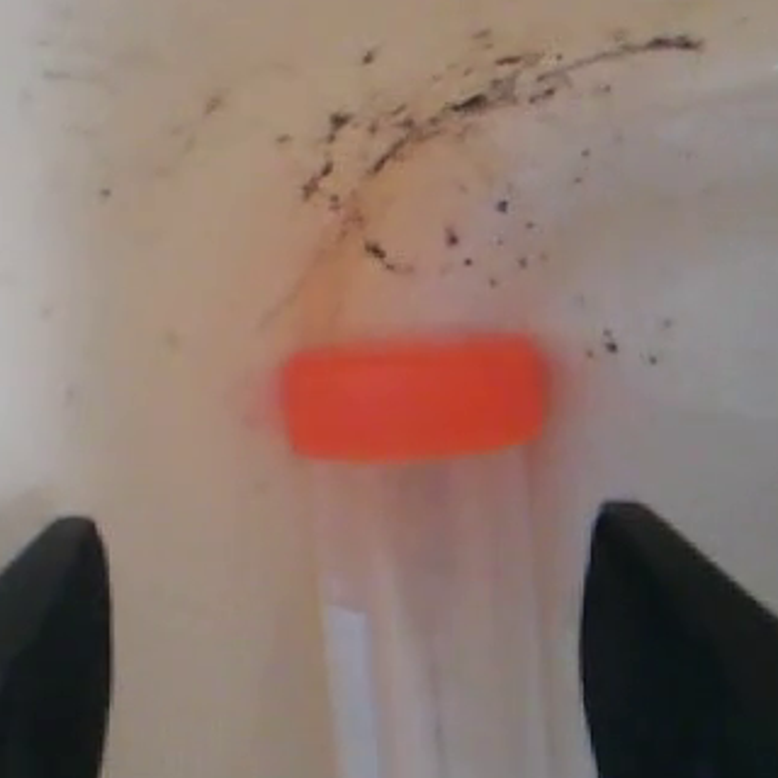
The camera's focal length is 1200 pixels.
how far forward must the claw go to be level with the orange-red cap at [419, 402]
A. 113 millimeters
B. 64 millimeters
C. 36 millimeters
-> C
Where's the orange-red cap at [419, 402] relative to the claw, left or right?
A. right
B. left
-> A
